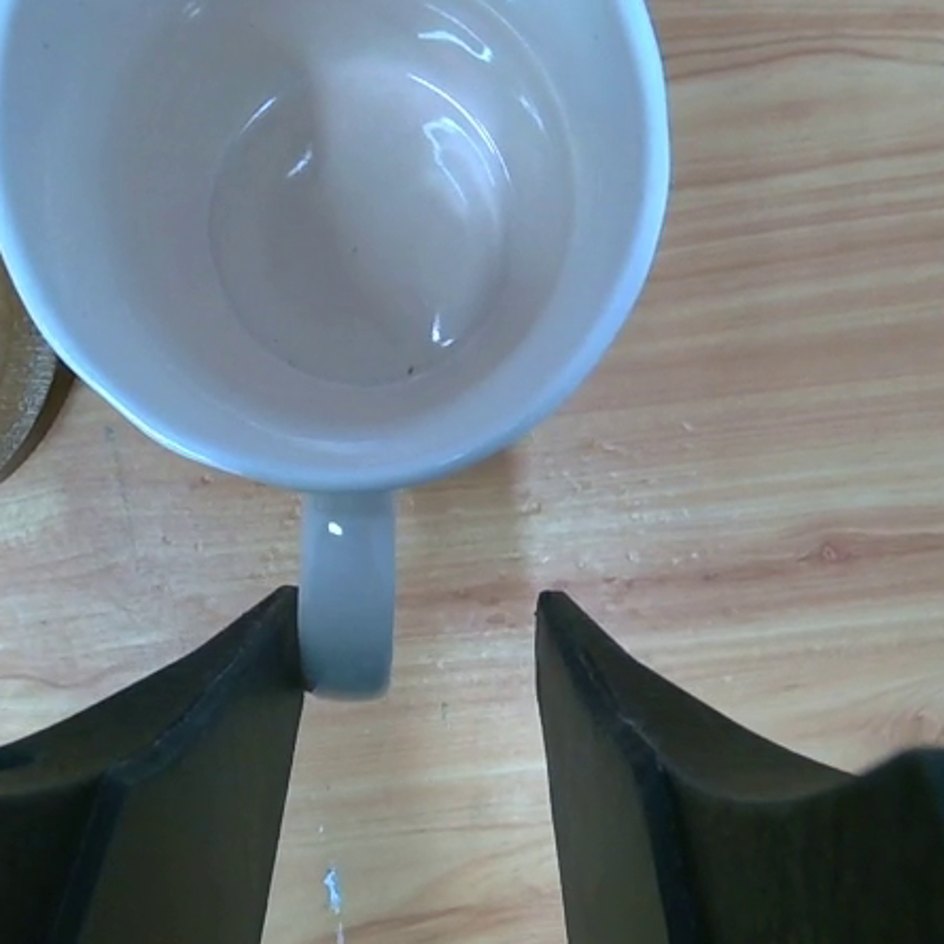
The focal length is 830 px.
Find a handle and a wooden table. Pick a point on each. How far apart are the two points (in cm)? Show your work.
Handle: pixel (346, 605), depth ≈ 12.8 cm
Wooden table: pixel (845, 425), depth ≈ 21.2 cm
Gap in the image plane ≈ 12.3 cm
Depth gap = 21.2 − 12.8 = 8.4 cm
Distance = √(gap in the image plane² + depth gap²) = √(12.3² + 8.4²) = 14.9 cm
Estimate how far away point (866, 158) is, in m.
0.201
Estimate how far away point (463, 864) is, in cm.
22.8
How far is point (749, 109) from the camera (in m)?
0.198
